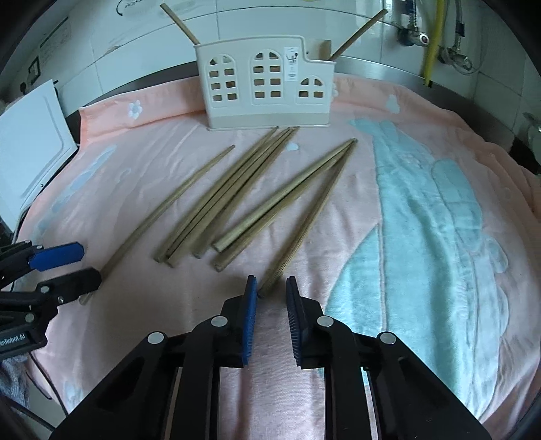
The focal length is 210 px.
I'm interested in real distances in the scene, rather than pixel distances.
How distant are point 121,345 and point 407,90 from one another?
1.889 feet

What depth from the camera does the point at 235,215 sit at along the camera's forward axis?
17.0cm

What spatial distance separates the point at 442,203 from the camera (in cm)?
17.2

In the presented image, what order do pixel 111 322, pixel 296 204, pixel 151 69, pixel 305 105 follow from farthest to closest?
pixel 151 69
pixel 305 105
pixel 296 204
pixel 111 322

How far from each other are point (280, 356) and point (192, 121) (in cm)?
37.9

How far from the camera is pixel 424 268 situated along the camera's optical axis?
12.9 centimetres

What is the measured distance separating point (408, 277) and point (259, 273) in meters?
0.11

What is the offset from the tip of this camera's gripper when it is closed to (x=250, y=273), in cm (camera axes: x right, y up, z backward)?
(-1.4, 0.8, -0.7)

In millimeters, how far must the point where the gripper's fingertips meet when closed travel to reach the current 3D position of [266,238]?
39

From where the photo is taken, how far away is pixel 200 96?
326 millimetres

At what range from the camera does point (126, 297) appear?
12.3 cm

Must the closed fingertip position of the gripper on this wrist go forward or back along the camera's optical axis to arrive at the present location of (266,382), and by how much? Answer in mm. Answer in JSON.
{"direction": "back", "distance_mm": 39}

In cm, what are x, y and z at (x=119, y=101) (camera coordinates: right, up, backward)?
(-34.2, 29.2, -31.2)

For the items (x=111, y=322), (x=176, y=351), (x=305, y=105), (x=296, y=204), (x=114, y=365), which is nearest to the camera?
(x=176, y=351)

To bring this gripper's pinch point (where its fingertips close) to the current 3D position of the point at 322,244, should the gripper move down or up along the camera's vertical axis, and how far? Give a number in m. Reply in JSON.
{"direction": "up", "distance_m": 0.026}

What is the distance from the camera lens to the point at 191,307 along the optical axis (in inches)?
4.75

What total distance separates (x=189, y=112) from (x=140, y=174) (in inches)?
7.98

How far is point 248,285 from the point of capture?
11.2 centimetres

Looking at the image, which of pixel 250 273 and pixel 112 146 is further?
pixel 112 146

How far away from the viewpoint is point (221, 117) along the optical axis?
0.27 metres

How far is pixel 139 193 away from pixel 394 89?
1.601ft

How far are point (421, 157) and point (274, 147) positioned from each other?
223 millimetres

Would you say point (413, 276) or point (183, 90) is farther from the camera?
point (183, 90)

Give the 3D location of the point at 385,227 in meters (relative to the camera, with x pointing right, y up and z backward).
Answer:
(0.097, 0.002, -0.156)

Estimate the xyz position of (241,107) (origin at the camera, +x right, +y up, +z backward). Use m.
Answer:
(-0.041, 0.175, -0.260)

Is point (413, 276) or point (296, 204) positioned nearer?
point (413, 276)

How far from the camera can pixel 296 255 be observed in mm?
144
